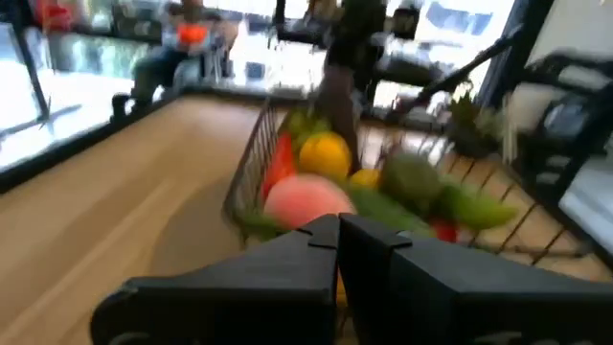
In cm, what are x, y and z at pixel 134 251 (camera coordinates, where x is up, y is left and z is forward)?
(-7.3, 16.9, 29.9)

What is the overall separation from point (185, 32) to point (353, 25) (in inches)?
71.34

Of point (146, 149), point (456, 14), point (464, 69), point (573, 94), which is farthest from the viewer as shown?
point (456, 14)

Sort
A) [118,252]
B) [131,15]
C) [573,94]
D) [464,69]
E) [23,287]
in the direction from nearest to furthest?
[23,287], [118,252], [464,69], [573,94], [131,15]

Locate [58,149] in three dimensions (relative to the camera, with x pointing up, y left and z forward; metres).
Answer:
(0.038, 0.357, 0.437)

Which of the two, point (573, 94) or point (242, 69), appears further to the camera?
point (242, 69)

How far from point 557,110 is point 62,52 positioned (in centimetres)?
382.3

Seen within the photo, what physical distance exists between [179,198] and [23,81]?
2.972m

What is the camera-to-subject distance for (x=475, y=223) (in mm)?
255

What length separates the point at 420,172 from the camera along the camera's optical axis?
0.272 meters

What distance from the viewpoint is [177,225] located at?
1.119 feet

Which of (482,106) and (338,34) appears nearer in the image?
(338,34)

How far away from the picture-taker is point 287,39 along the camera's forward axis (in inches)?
46.64

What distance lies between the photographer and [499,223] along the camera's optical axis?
24.9cm

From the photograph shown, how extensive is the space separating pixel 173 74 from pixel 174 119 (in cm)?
182.5

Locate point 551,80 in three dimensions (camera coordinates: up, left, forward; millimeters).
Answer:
(262, -663, 840)

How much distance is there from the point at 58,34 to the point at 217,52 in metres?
0.969

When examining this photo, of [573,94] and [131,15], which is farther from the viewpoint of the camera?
[131,15]

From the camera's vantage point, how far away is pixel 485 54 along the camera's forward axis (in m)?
0.672

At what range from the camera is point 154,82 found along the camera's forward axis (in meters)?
2.285

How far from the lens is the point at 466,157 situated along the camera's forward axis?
0.648 metres

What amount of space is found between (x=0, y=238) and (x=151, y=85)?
7.569 feet

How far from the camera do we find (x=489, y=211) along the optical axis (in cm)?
24.8
